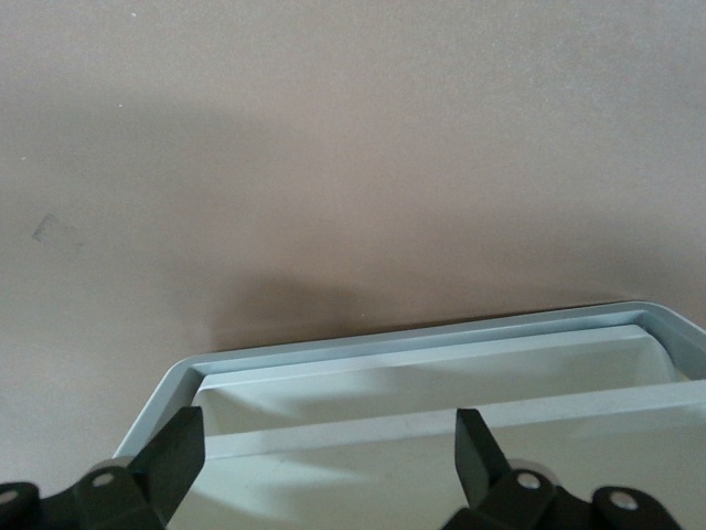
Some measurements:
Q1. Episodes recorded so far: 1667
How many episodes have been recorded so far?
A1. 1667 episodes

Q2. How far from the camera would you say the spot at 306,511 is (m)?
A2. 0.181

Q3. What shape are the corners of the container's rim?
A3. The corners of the rim are rounded.

Q4. distance camera the spot at 146,29
Report lengths in m.
A4. 0.197

Q5. From the viewpoint of this shot, is the spot @ 441,337 under 0.2 m away? (yes/no)
A5. No

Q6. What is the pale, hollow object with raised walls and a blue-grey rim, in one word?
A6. Container

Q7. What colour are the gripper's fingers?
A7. The gripper's fingers are black.

